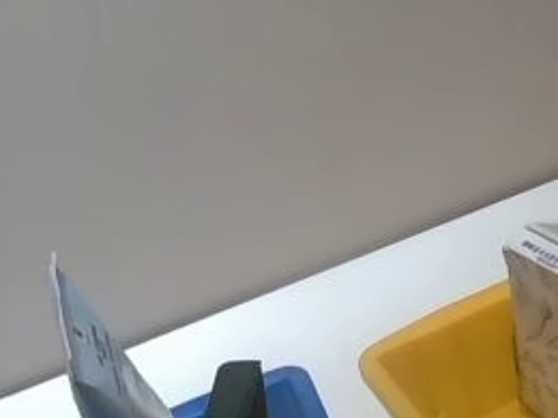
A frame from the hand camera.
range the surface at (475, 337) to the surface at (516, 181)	11.0 inches.
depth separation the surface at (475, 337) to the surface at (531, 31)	7.9 inches.
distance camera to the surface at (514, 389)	17.3 inches.
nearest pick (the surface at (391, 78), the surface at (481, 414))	The surface at (481, 414).
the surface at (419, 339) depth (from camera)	16.4 inches.
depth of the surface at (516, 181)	26.5 inches.
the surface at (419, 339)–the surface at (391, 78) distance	9.5 inches.
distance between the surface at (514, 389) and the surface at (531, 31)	11.9 inches.
